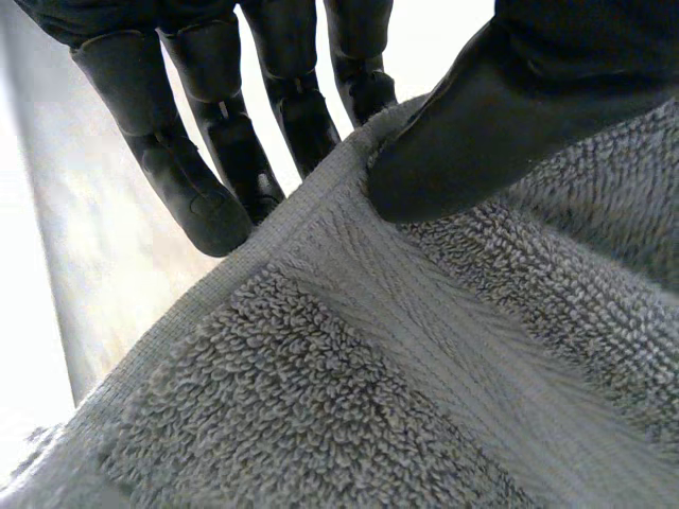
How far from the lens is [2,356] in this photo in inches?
25.74

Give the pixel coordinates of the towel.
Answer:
[371,403]
